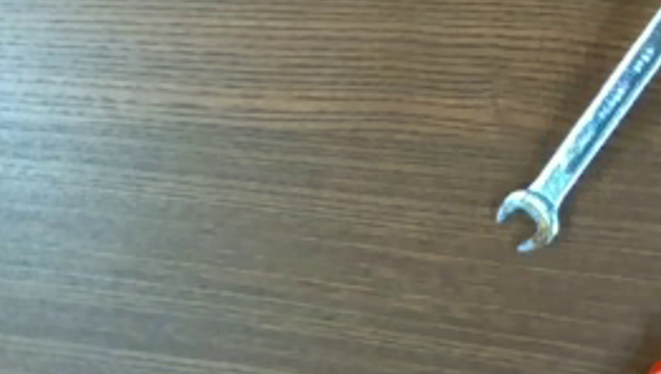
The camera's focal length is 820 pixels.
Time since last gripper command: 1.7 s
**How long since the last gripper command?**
1.7 s

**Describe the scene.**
A shiny metal wrench lies on a brown wood-grain surface, entering from the upper right with its open jaw pointing down and to the left. A bit of something red shows in the bottom right corner. The rest of the surface is bare.

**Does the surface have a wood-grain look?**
Yes, it does.

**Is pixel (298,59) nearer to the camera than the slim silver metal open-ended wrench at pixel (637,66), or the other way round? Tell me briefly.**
Going with the slim silver metal open-ended wrench at pixel (637,66).

